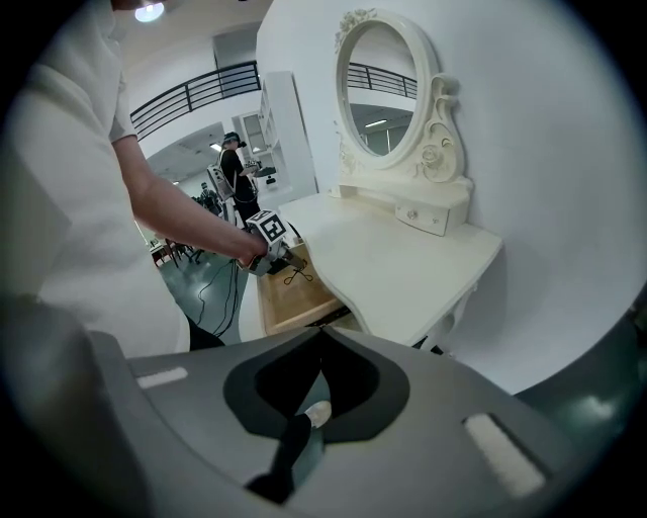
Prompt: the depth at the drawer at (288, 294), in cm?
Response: Looks like 47.5 cm.

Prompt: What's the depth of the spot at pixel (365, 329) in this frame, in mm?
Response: Depth: 212 mm.

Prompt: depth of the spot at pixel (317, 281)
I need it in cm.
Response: I'd say 50.4 cm.

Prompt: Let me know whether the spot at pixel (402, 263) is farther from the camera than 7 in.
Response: yes

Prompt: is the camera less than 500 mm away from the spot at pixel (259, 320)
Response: yes

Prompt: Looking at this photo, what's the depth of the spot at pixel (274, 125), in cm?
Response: It's 107.1 cm away.

